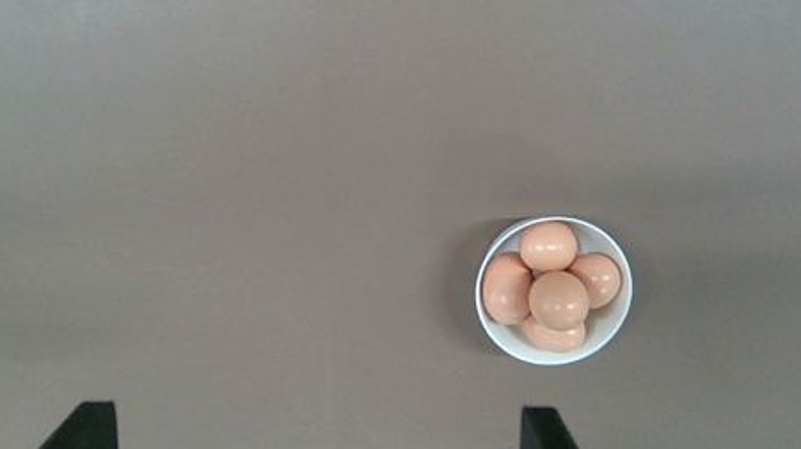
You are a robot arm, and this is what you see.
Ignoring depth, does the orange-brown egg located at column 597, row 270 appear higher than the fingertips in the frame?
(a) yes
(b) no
(a) yes
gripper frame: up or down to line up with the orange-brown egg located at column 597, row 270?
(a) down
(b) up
(a) down
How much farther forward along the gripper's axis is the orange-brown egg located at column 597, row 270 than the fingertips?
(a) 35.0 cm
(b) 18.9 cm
(a) 35.0 cm
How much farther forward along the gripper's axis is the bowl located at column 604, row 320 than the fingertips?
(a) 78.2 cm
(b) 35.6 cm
(b) 35.6 cm
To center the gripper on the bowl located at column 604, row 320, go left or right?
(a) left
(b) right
(b) right
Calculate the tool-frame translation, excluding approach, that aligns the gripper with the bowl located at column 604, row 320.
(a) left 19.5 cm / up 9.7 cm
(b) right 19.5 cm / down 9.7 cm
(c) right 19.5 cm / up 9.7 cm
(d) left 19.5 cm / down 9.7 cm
(b) right 19.5 cm / down 9.7 cm
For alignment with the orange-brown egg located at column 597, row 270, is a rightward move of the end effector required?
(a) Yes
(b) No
(a) Yes
